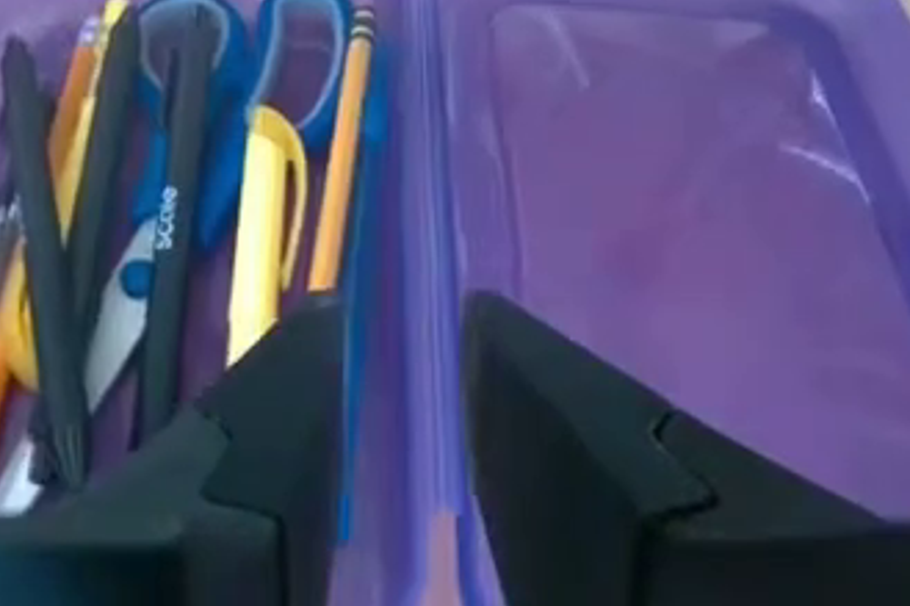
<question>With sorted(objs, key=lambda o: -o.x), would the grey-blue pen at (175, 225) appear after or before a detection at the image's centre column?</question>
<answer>after</answer>
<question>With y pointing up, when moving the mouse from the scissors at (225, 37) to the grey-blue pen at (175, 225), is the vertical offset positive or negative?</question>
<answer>negative</answer>
